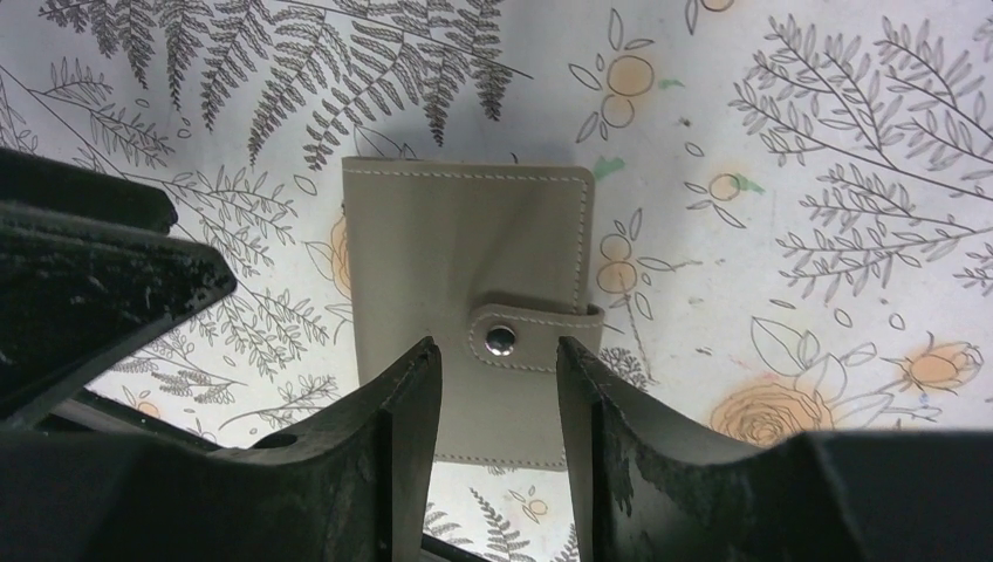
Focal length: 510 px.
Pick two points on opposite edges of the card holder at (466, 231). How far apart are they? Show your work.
Physical span ~ 8.0 cm
Edge pixels: (354, 308), (602, 320)
Apparent span = sqrt((602 - 354)**2 + (320 - 308)**2) = 248 px
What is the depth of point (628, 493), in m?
0.067
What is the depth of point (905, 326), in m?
0.155
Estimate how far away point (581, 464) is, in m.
0.105
